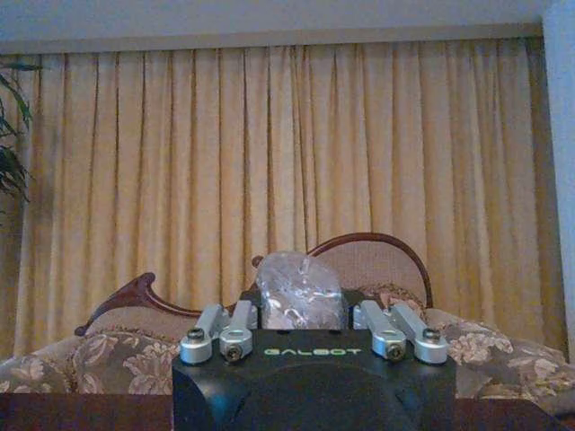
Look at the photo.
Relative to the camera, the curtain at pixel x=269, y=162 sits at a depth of 2.24 metres.
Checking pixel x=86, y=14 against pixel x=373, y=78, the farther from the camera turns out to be pixel x=373, y=78.
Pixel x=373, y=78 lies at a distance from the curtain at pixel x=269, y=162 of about 0.89 metres.
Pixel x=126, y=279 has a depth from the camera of 2.26 metres.
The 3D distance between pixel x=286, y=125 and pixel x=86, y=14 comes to 1.25 metres.
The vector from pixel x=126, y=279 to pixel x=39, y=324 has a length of 0.65 metres.
